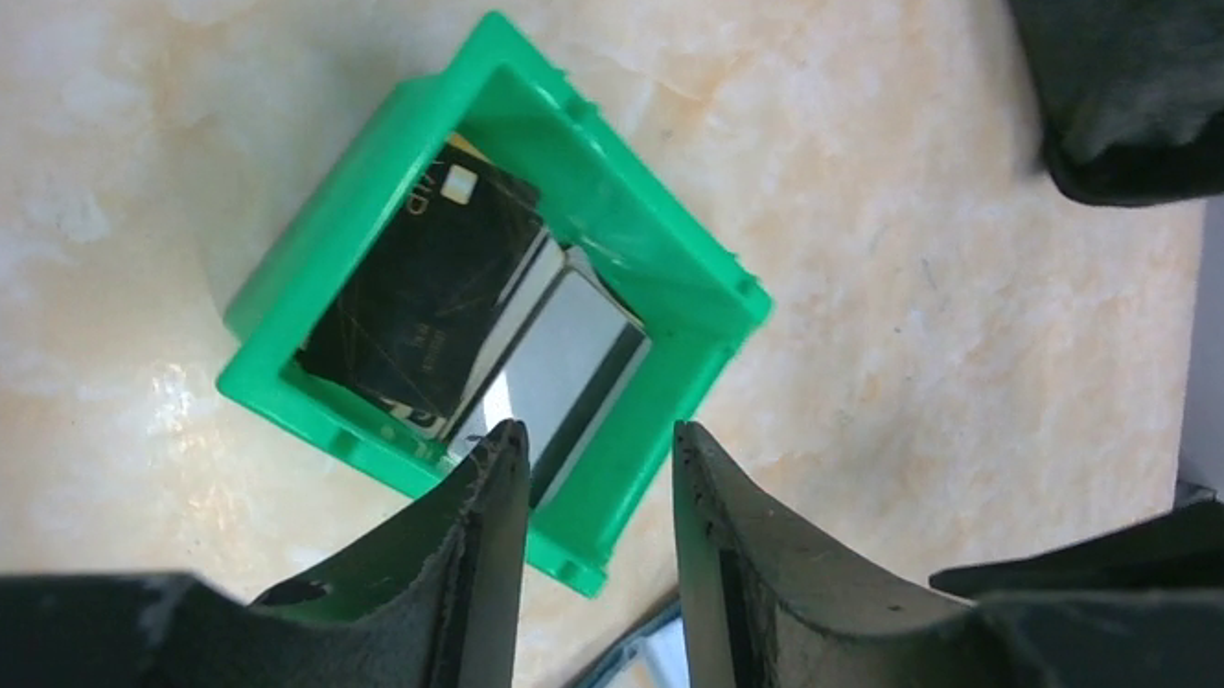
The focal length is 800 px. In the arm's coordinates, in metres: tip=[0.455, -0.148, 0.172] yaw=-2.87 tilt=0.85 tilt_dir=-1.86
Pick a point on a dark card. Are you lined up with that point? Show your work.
Dark card: pixel (424, 286)
Spot straight below the gripper: (396, 340)
Offset right in the image: about 0.011 m
Offset up in the image: about 0.017 m
Image right, in the arm's axes = (cos(yaw), sin(yaw)) = (cos(-2.87), sin(-2.87)) = (-0.963, -0.268)
Image up, in the arm's axes = (-sin(yaw), cos(yaw)) = (0.268, -0.963)
Move = offset right * image right + offset up * image up = 0.011 * (-0.963, -0.268) + 0.017 * (0.268, -0.963) = (-0.006, -0.019) m
Target = tip + move = (0.455, -0.148) + (-0.006, -0.019) = (0.449, -0.167) m
Distance to move = sqrt((-0.006)^2 + (-0.019)^2) = 0.01992 m
Lined up (within 0.02 m)? 0.01992 < 0.02, so yes
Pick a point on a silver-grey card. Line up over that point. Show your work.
Silver-grey card: pixel (571, 368)
Spot straight below the gripper: (396, 340)
Offset right in the image: about 0.077 m
Offset up in the image: about -0.021 m
Image right, in the arm's axes = (cos(yaw), sin(yaw)) = (cos(-2.87), sin(-2.87)) = (-0.963, -0.268)
Image up, in the arm's axes = (-sin(yaw), cos(yaw)) = (0.268, -0.963)
Move = offset right * image right + offset up * image up = 0.077 * (-0.963, -0.268) + (-0.021) * (0.268, -0.963) = (-0.080, 0.000) m
Target = tip + move = (0.455, -0.148) + (-0.080, 0.000) = (0.375, -0.148) m
Distance to move = sqrt((-0.080)^2 + 0.000^2) = 0.080 m
Lined up already (within 0.02 m)? 0.080 >= 0.02, so no
